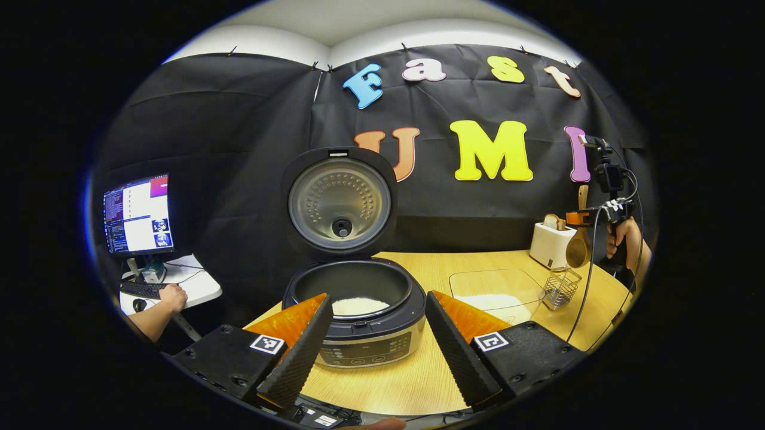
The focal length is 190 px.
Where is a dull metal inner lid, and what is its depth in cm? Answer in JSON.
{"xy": [338, 202], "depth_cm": 35.0}
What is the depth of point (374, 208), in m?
0.365
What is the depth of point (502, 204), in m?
0.631
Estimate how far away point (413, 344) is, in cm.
20.1
